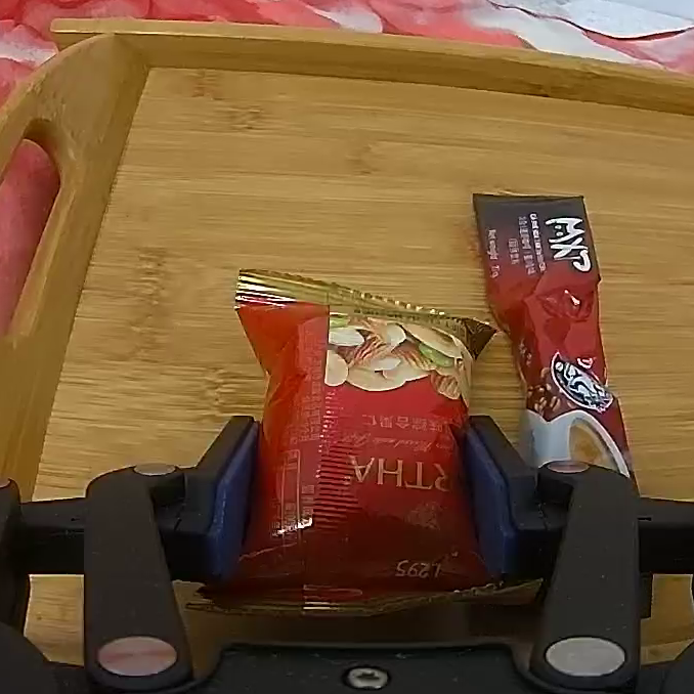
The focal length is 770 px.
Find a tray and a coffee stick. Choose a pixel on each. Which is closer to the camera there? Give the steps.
Tray: pixel (330, 156), depth ≈ 27.1 cm
Coffee stick: pixel (551, 321), depth ≈ 19.1 cm
Depths: 19.1 < 27.1
Closer to the camera: coffee stick
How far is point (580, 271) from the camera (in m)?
0.21
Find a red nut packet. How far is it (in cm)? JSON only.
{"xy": [362, 426], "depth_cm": 13.7}
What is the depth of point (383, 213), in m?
0.25
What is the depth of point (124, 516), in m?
0.09
